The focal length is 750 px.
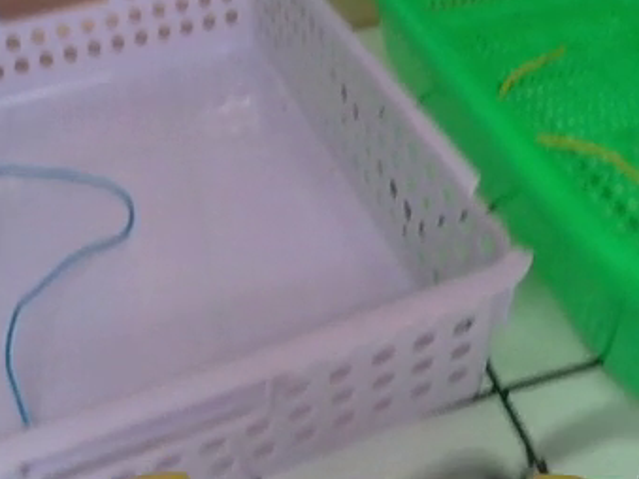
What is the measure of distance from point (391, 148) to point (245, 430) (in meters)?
0.136

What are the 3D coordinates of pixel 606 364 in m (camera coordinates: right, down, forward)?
(0.112, 0.049, 0.287)

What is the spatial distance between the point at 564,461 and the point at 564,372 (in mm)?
40

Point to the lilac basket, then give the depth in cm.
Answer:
(221,413), 22.7 cm

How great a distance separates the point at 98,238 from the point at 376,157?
0.467 ft

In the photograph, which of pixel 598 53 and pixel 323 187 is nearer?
pixel 323 187

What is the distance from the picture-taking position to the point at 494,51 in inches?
18.28

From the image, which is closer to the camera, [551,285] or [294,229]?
[551,285]

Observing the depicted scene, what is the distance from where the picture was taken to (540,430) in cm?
27.5

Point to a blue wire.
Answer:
[65,264]

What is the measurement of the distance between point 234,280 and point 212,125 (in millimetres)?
126

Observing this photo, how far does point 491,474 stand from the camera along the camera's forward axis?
26.4 cm

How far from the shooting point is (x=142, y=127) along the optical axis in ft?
1.431

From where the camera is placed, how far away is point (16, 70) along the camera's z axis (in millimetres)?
460

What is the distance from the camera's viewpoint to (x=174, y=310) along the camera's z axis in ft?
1.091

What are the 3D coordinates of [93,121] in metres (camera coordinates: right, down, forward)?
(-0.133, -0.070, 0.445)

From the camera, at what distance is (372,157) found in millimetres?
342

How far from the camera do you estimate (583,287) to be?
26.9 cm

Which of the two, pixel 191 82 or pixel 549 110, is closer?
pixel 549 110
